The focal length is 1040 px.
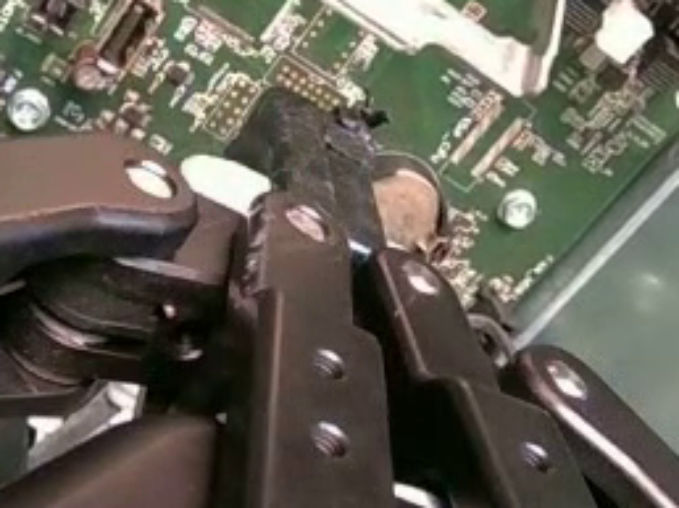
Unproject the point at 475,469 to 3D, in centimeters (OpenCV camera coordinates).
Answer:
(1.2, 1.9, 9.3)

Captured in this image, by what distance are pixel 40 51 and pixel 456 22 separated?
84mm

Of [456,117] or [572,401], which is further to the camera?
[456,117]

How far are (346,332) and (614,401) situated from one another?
0.04m

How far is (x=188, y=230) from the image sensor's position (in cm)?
11.3

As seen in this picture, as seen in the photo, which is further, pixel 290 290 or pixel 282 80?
pixel 282 80

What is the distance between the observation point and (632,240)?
0.22 meters

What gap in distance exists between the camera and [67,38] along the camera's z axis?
18.9 cm

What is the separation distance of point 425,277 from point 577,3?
7.7cm

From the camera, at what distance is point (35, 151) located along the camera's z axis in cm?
10.5

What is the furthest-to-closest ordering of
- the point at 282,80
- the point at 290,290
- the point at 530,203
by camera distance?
1. the point at 530,203
2. the point at 282,80
3. the point at 290,290

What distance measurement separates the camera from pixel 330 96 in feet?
0.67

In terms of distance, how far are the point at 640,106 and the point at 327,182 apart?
0.311 feet

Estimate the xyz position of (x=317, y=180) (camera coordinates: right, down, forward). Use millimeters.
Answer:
(-3, -10, 143)

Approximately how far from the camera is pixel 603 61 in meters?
0.21

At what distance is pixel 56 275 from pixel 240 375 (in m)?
0.03

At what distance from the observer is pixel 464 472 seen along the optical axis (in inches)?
3.72

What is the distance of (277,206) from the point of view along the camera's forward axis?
0.12 metres

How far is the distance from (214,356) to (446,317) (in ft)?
0.10

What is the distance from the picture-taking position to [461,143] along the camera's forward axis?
0.21m

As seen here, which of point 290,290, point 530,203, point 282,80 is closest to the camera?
point 290,290

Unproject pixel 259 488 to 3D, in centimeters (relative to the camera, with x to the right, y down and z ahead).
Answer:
(-0.6, 1.7, 7.5)
